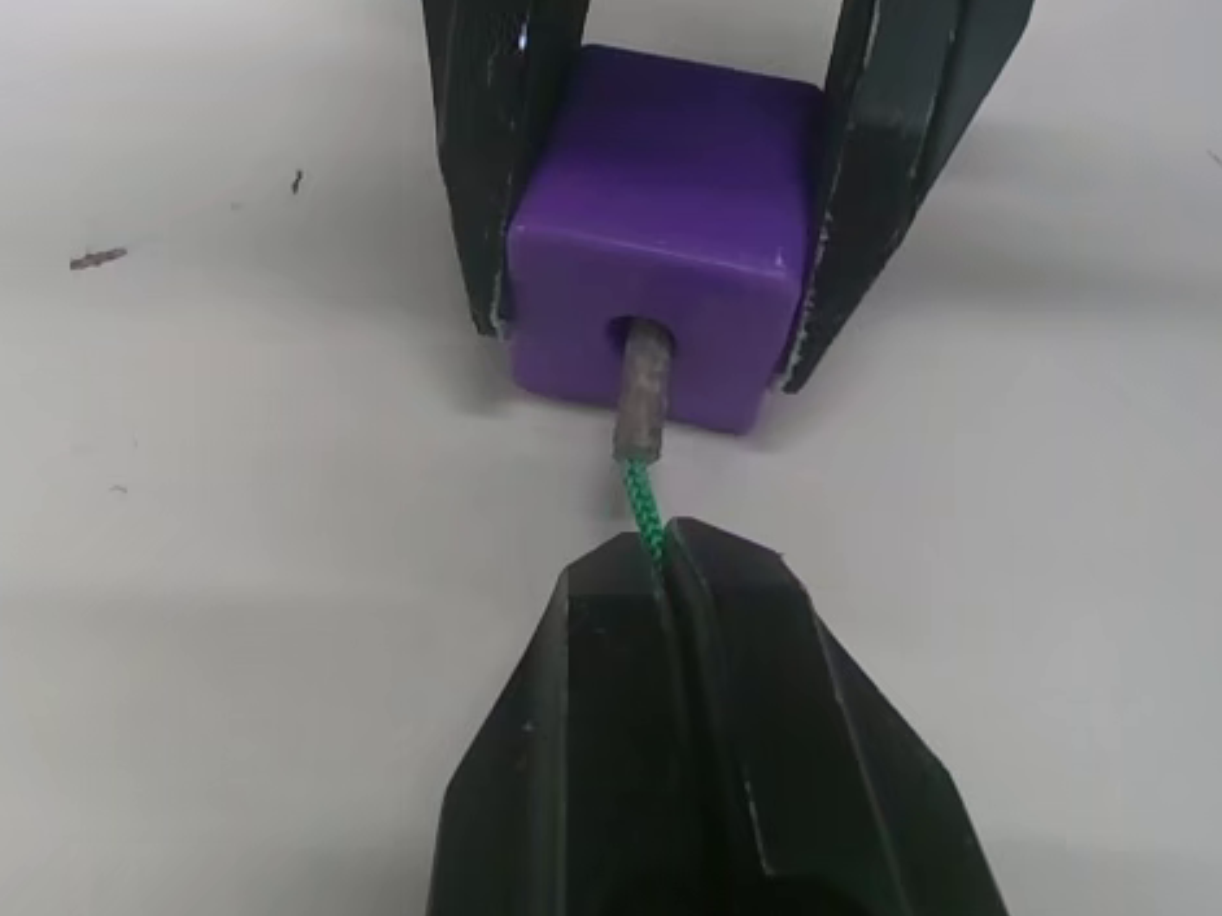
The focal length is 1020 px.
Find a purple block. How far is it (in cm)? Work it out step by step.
Pixel: (662, 211)
Edges: (519, 209), (806, 265)
Size in pixels = √((806 - 519)² + (265 - 209)²) = 292 px
Actual size ≈ 2.8 cm
Depth = focal length × actual size / size in pixels = 1020 × 2.8 / 292 = 9.8 cm
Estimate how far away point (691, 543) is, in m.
0.09
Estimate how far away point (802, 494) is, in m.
0.11
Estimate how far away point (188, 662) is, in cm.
10.2
